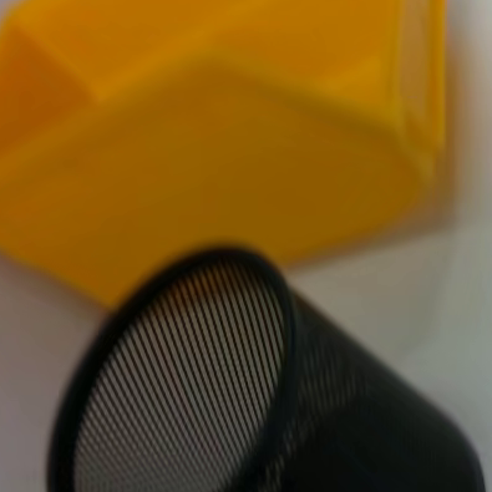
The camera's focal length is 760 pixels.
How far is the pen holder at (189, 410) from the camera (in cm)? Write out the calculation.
Actual span: about 10.0 cm
Edges: (66, 391), (416, 391)
Span in pixels = 416 - 66 = 350 px
Depth = focal length * actual span / span in pixels = 760 * 10.0 / 350 = 21.7 cm
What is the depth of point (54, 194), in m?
0.309
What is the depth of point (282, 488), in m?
0.168
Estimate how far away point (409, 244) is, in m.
0.314
